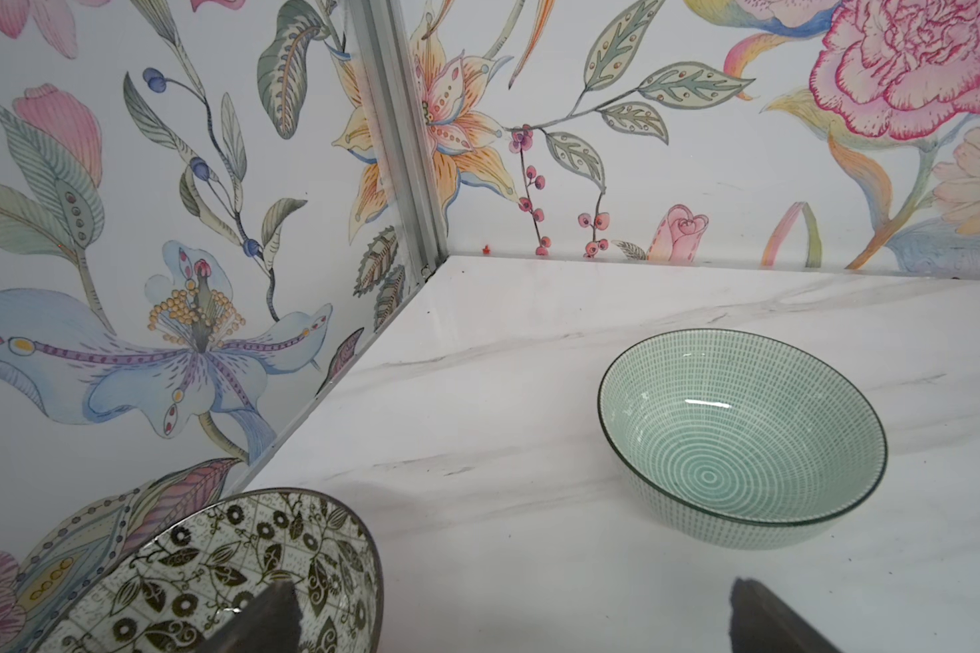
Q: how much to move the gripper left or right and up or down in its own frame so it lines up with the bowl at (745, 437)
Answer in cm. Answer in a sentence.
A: To center the bowl at (745, 437) on the tool axis, the gripper moves 12.2 centimetres right and 5.2 centimetres down.
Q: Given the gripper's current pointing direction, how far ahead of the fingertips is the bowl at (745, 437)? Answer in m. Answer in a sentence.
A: The fingertips would draw even with the bowl at (745, 437) after a forward move of 0.127 metres.
